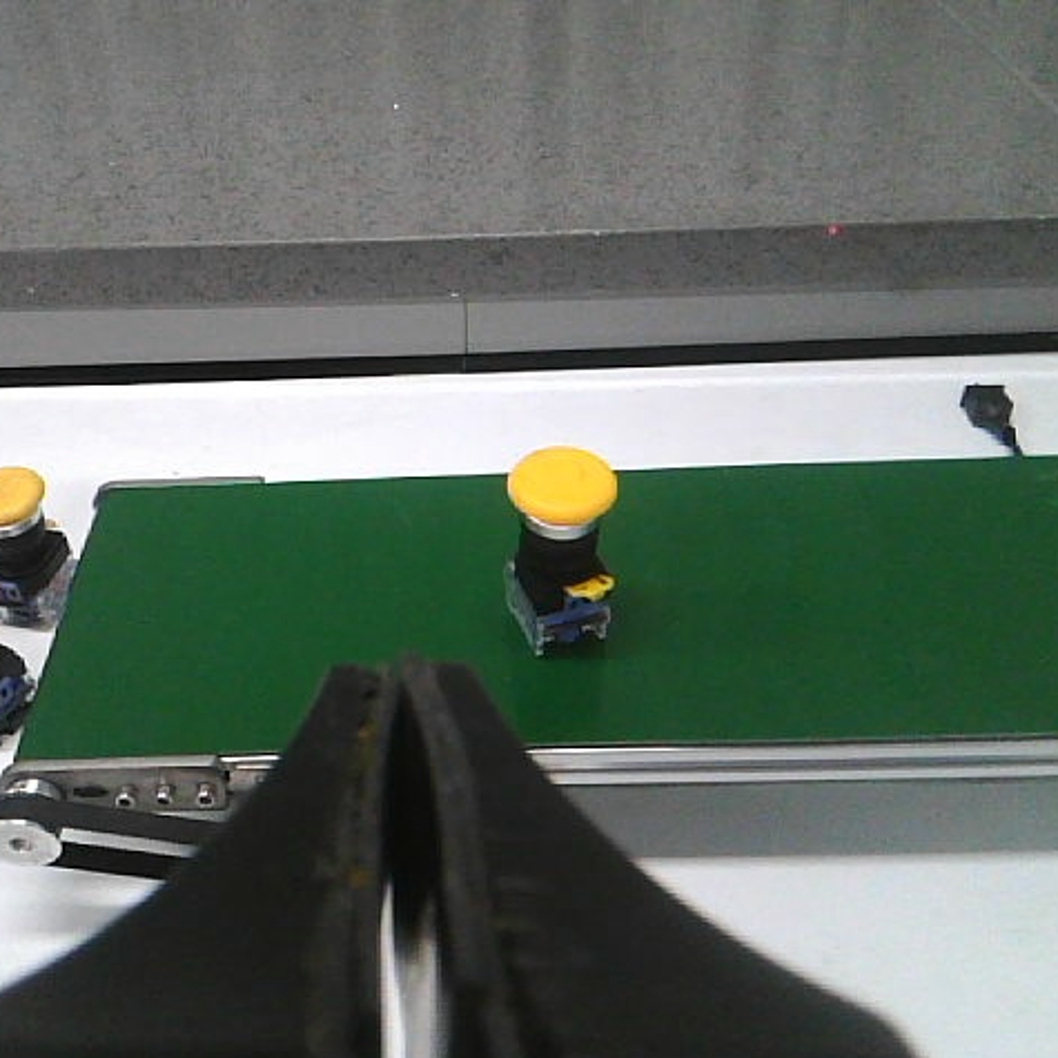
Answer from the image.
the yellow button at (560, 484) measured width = 3.8 centimetres
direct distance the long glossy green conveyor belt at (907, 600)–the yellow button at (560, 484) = 15.1 centimetres
